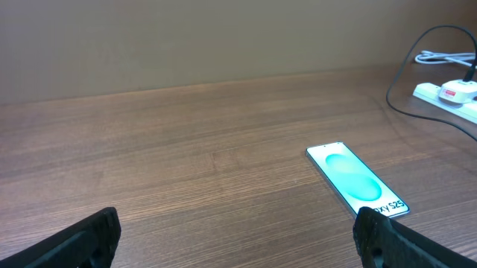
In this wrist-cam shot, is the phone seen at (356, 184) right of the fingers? Yes.
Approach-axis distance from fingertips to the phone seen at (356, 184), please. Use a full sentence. Along the tool axis, the phone seen at (356, 184) sits beyond the tool tip by 19.1 cm.
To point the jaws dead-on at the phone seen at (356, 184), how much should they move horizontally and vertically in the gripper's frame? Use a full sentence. The sideways and vertical offset from the gripper's axis to the phone seen at (356, 184) is 15.9 cm to the right and 13.2 cm down.
